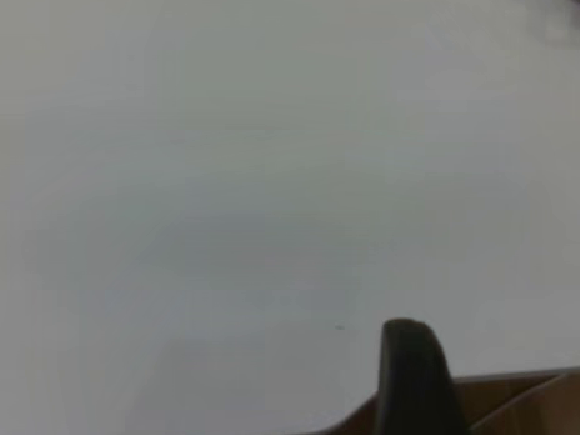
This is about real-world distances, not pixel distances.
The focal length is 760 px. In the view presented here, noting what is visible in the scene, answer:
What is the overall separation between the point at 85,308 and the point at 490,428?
3.011ft

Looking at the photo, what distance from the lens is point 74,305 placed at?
0.48 m

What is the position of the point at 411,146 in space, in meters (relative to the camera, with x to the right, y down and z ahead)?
(0.085, -0.049, 0.533)

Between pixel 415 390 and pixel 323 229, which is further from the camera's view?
pixel 323 229

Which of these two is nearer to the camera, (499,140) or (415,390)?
(415,390)

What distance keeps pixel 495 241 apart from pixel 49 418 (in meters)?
0.30

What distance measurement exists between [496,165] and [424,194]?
2.21 inches

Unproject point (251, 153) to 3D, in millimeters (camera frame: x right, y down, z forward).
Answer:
(-26, -45, 526)

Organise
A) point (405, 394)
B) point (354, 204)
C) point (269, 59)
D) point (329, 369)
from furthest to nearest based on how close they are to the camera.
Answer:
point (269, 59), point (354, 204), point (329, 369), point (405, 394)

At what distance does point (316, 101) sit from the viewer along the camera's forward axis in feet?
1.79

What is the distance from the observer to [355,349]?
18.54 inches

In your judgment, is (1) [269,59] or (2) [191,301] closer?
(2) [191,301]

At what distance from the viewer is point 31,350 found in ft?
1.52

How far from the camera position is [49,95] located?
53.9 cm

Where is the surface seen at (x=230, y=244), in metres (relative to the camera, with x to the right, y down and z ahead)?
(-0.039, 0.018, 0.497)

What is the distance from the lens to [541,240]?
0.51 m

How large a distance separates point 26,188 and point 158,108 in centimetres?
10.5

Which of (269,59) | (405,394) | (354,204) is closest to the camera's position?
(405,394)

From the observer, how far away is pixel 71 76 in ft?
1.79

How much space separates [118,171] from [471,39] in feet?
0.91

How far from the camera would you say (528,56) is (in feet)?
1.87

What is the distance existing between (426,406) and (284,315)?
382mm

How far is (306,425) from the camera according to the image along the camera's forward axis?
0.45m
